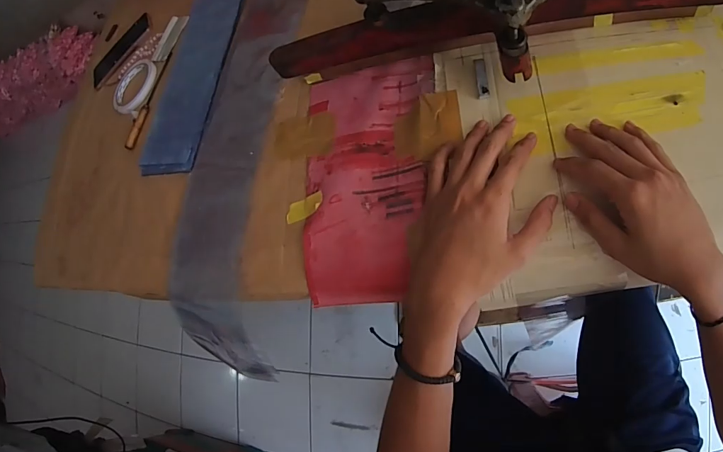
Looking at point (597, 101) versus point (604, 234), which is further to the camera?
point (597, 101)

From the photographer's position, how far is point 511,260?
12.48 inches

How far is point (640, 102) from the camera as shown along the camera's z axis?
32.4cm

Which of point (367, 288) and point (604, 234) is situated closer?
point (604, 234)

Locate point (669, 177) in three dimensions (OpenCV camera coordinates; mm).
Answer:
(233, -33, 270)

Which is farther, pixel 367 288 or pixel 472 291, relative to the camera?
pixel 367 288

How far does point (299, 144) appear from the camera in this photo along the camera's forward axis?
0.46 m

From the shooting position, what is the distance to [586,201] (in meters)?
0.31

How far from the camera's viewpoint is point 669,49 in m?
0.32

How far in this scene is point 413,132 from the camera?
0.41m

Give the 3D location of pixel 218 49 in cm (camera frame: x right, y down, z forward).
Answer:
(-20.7, -23.3, 54.4)

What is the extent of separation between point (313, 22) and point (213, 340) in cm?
40.3

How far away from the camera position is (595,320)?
1.705ft

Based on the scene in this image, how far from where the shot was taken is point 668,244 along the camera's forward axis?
25.6cm

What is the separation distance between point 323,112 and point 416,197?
15.1cm

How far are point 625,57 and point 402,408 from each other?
389 millimetres

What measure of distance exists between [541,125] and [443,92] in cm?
10.3

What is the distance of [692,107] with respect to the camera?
0.30 m

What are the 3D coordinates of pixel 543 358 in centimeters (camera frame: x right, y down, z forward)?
(46.5, 36.2, 104.7)

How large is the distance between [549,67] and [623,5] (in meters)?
0.10

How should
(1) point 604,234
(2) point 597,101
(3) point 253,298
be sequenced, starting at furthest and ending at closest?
(3) point 253,298, (2) point 597,101, (1) point 604,234

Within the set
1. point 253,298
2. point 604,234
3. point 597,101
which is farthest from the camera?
point 253,298

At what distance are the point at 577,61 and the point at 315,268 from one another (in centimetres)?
32.0
